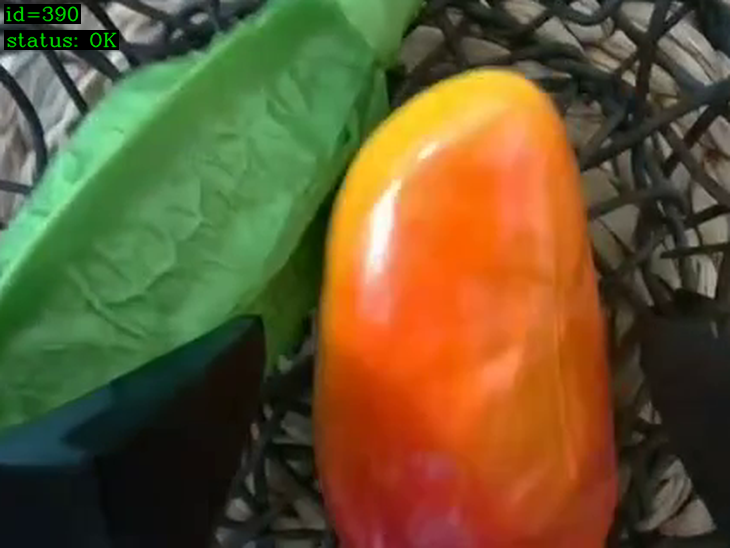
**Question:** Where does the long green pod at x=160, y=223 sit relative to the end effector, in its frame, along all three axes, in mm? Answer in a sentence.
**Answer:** To touch the long green pod at x=160, y=223, the robot must shift its gripper 56 mm left, 24 mm up and 1 mm forward.

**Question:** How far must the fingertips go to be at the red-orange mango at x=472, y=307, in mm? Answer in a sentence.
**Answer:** The distance separating the red-orange mango at x=472, y=307 from the fingertips is 13 mm.

